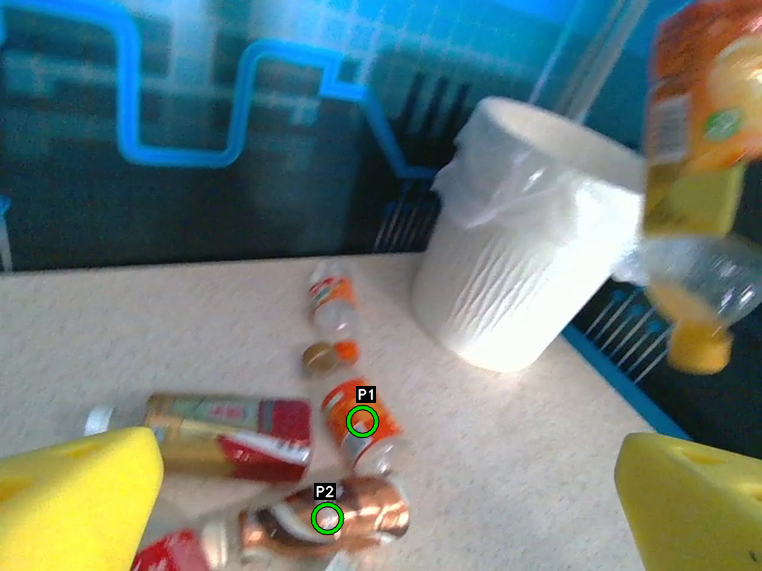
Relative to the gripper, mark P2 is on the left.
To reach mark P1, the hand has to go left.
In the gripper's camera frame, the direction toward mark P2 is down.
